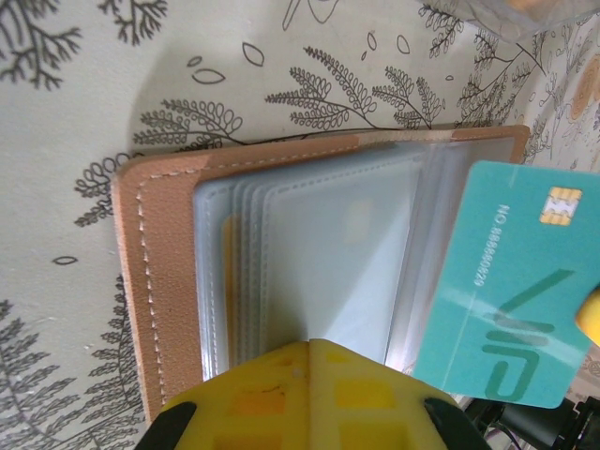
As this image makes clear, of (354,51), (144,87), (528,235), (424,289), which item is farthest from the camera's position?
(424,289)

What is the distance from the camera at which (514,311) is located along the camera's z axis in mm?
116

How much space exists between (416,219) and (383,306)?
0.029 m

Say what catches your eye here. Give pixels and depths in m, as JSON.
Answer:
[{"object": "teal credit card", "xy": [511, 300], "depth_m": 0.115}, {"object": "sleeve", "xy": [227, 282], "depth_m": 0.073}]

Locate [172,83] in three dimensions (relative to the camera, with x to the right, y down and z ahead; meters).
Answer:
(-0.022, -0.024, 0.061)

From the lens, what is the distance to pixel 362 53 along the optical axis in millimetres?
88

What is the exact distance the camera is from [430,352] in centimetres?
12.6

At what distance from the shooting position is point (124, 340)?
0.073 m

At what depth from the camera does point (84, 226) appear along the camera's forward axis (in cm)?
6.0

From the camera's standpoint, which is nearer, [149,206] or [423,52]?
[149,206]

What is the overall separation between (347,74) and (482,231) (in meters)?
0.061

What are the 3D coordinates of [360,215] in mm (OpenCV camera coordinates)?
(14, -3, 89)

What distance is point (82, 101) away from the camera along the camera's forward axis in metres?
0.054

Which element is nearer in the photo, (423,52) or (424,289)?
(423,52)

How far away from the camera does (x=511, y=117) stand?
0.164 m

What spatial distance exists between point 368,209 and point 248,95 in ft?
0.128

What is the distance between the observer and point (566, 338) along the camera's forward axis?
0.385 feet

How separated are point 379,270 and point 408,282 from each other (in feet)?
0.077
